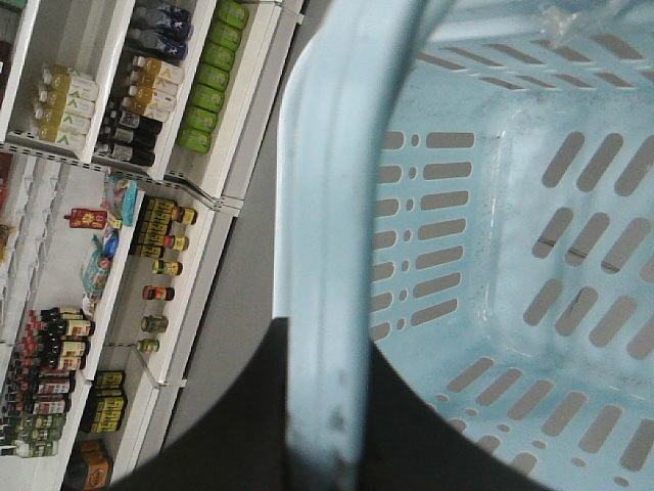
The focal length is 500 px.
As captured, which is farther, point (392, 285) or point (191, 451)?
point (392, 285)

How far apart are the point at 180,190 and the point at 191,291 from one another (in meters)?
0.526

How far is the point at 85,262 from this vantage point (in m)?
2.385

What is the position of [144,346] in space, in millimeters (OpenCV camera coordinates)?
(-815, 574, 2408)

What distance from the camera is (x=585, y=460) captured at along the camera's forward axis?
23.8cm

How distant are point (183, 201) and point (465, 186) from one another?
7.537ft

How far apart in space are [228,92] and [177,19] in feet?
1.223

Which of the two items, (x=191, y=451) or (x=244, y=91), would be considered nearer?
(x=191, y=451)

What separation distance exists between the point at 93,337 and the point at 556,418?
90.48 inches

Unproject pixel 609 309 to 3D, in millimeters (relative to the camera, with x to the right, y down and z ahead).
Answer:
(157, 45, 274)

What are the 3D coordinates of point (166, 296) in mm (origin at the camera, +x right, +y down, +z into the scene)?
(-701, 331, 2358)

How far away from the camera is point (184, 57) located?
6.917 ft

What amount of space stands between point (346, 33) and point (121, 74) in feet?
7.412

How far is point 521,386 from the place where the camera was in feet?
0.931

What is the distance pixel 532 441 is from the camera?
247mm

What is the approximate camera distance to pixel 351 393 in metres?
0.081

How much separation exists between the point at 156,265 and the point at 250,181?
570 millimetres

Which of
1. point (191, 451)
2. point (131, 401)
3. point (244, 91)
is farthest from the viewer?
point (131, 401)

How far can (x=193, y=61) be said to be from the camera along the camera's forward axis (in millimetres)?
2079

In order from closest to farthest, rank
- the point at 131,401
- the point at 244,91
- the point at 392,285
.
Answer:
the point at 392,285 → the point at 244,91 → the point at 131,401

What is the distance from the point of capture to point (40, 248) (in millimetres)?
2274

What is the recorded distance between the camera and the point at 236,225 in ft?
7.757

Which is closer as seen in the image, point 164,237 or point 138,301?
point 164,237
